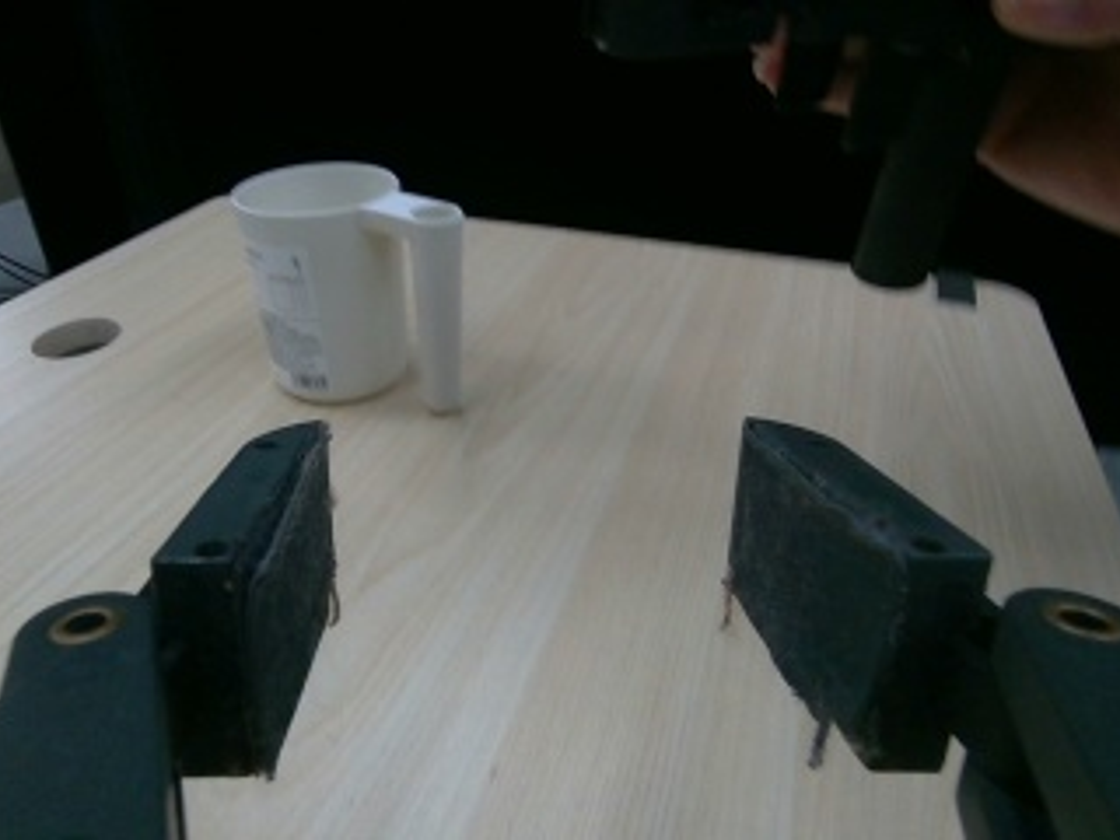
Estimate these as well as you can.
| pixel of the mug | x=320, y=278 |
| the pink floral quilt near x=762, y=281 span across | Not found. |
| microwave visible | No. |
